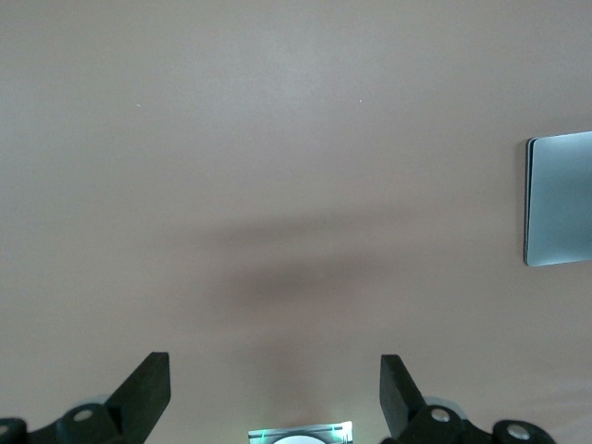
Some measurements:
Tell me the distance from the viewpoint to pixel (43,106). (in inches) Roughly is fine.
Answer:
The camera is separated from pixel (43,106) by 21 inches.
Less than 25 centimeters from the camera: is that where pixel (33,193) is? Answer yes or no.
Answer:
No
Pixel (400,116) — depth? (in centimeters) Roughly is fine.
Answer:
The range from the camera to pixel (400,116) is 54 centimeters.
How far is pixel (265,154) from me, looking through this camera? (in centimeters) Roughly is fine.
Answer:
The camera is separated from pixel (265,154) by 55 centimeters.
